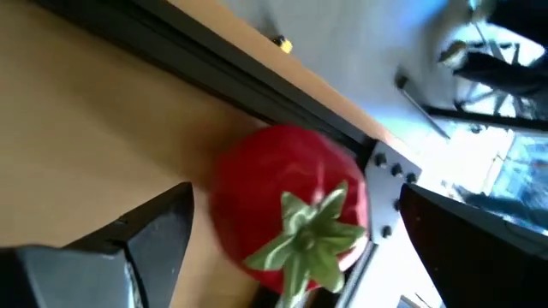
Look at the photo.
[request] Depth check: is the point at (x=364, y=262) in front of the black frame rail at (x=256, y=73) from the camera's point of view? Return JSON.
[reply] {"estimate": false}
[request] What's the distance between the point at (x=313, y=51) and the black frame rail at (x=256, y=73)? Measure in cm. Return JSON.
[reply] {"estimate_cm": 106.8}
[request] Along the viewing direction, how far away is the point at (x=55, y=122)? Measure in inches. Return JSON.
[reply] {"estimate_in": 4.3}
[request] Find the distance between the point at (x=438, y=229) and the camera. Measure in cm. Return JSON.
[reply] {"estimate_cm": 8.3}
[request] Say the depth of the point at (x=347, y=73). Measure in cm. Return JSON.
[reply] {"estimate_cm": 122.6}
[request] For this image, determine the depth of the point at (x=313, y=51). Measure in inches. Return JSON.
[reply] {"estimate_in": 43.7}
